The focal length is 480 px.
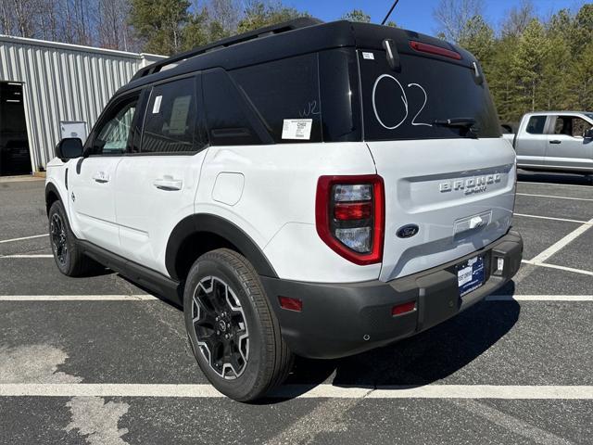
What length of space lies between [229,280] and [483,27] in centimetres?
4340

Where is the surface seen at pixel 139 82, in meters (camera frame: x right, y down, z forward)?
(-1.17, -1.04, 3.58)

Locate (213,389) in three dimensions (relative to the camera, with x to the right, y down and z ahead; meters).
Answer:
(-0.48, 0.97, 2.79)

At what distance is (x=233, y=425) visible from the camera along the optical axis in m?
2.44

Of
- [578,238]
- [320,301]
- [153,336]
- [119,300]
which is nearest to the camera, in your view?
[320,301]

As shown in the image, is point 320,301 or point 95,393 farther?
point 95,393

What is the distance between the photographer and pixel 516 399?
8.63 feet

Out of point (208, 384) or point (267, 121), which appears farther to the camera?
point (208, 384)

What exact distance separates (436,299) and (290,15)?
41546 millimetres

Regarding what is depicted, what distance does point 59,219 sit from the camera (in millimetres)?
4859

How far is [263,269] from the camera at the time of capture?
2.32 meters

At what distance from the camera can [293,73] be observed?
235 cm

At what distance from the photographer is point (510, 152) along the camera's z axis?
311 centimetres

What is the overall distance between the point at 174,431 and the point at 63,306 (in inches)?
88.1

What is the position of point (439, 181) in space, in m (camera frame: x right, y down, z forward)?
(0.71, -0.21, 2.40)

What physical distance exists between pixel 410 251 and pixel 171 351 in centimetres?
184

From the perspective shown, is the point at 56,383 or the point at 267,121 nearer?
the point at 267,121

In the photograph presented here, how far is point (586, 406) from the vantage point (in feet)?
8.36

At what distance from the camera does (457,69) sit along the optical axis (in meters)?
2.85

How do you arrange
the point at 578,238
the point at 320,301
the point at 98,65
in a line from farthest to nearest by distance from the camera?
the point at 98,65 → the point at 578,238 → the point at 320,301

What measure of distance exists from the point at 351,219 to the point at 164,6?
4243 centimetres

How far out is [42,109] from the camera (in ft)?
50.4

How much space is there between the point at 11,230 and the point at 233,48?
6523 millimetres
